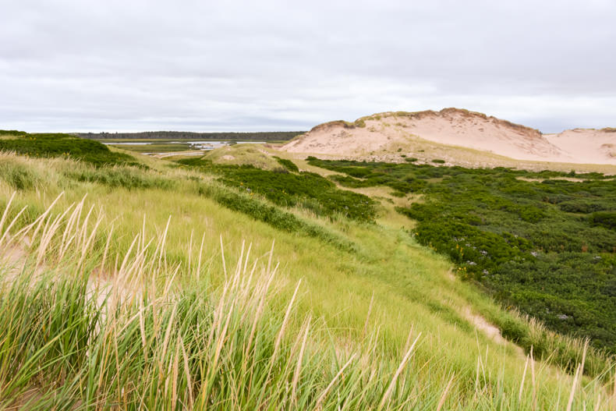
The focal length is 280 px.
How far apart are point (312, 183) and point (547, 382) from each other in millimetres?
17082

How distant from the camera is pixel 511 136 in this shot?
226ft

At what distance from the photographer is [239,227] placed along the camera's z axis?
6441mm

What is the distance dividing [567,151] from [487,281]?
8483cm

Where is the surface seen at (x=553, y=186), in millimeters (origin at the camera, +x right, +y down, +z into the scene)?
(21549, -1644, 24953)

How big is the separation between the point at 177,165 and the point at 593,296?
2339 cm

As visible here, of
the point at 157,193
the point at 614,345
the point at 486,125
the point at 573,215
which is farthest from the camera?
the point at 486,125

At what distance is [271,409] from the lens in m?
1.11

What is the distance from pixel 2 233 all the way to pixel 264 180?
13576 mm

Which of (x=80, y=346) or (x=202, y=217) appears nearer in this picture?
(x=80, y=346)

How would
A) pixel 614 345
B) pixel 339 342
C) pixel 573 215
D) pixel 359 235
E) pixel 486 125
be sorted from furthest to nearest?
pixel 486 125 > pixel 573 215 > pixel 359 235 > pixel 614 345 > pixel 339 342

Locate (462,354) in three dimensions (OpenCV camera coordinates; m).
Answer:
(1.50, 1.44, 2.75)

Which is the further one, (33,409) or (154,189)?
(154,189)

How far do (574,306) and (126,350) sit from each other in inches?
365

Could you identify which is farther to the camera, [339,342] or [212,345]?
[339,342]

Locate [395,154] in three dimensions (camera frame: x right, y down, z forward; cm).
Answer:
(1722, -1010, 5575)

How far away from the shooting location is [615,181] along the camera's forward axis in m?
26.3

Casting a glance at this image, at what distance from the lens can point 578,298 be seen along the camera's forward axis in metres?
7.39

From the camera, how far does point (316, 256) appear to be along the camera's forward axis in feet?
20.0

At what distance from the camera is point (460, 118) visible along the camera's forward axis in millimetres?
73000

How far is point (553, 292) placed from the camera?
775cm

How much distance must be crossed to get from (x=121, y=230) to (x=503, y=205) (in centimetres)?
2025

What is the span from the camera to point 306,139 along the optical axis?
7406 centimetres
